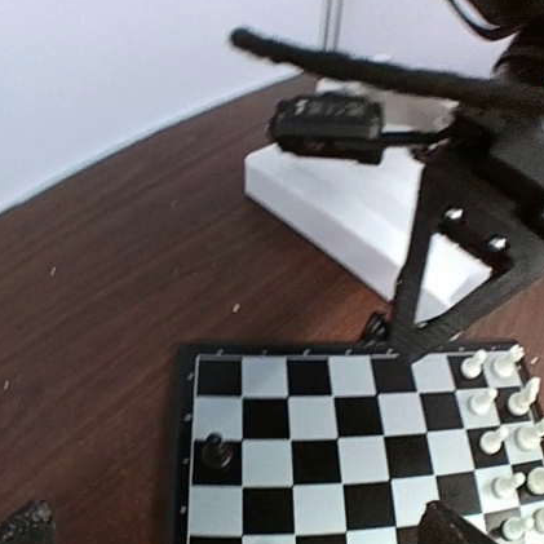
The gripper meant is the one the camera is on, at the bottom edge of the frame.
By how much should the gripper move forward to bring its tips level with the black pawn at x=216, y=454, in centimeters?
about 13.2 centimeters
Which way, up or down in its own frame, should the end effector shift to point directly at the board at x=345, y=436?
down
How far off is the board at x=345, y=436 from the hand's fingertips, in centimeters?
about 19.8 centimeters
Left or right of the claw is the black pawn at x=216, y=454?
left
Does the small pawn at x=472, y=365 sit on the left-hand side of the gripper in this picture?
no
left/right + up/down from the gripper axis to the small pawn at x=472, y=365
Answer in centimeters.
right: 17.9 centimeters and down: 7.6 centimeters
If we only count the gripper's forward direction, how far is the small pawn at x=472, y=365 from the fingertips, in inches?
about 7.5 inches
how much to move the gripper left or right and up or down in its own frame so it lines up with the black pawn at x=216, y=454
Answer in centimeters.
left: 1.2 centimeters and down: 10.0 centimeters
